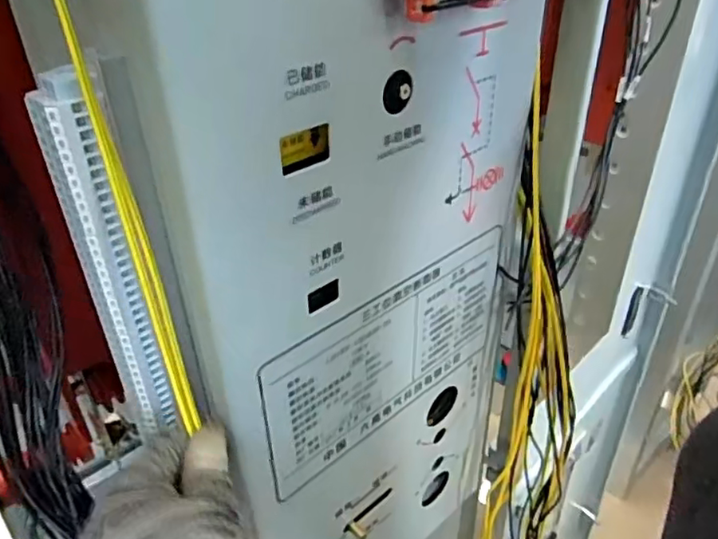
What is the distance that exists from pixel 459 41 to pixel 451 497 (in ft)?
1.50

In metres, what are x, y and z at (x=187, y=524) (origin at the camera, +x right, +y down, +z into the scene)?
(-0.077, 0.114, 0.262)

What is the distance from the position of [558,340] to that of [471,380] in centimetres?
9.0

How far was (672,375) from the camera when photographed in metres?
1.69

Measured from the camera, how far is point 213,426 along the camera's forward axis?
329 millimetres

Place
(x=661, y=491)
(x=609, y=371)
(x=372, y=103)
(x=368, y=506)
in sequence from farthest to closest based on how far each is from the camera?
1. (x=661, y=491)
2. (x=609, y=371)
3. (x=368, y=506)
4. (x=372, y=103)

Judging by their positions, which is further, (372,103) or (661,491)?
(661,491)

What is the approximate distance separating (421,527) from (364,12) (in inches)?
19.62

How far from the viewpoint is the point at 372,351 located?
0.40 m

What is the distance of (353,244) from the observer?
13.42 inches

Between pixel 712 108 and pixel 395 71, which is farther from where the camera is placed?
pixel 712 108

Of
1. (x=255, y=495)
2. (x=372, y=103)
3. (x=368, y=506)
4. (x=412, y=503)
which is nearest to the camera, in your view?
(x=372, y=103)

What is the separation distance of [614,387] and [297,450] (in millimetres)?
813

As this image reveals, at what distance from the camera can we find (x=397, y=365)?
437 mm

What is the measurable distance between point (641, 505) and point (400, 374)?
4.888 ft

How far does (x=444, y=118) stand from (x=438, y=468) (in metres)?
0.35

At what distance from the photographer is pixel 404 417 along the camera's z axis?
47.1 cm

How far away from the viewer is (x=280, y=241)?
0.991ft

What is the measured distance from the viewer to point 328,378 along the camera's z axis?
0.38 metres

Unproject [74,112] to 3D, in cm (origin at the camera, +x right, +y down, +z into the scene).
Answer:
(-12.5, -6.9, 25.6)

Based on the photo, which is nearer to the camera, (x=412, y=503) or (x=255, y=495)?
(x=255, y=495)

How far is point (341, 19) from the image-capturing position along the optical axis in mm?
274

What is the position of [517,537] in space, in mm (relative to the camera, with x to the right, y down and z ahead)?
(177, 299, 655)
